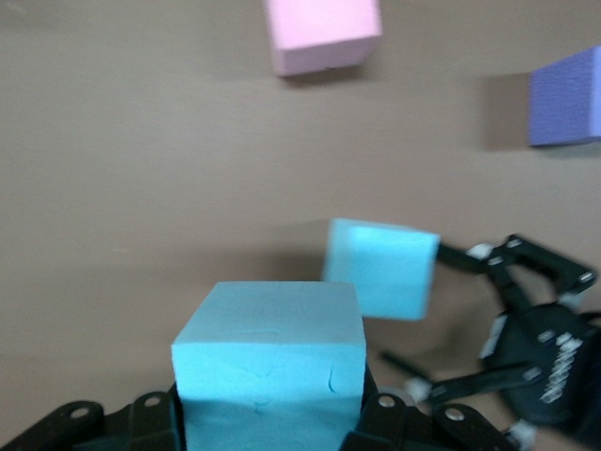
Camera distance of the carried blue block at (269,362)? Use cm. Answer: 10.7 centimeters
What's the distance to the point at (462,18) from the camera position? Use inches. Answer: 10.9 inches
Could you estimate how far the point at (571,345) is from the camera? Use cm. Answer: 22.0 centimeters
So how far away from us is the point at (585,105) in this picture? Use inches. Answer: 9.3 inches
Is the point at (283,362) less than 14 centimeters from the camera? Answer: Yes
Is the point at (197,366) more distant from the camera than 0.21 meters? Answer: No
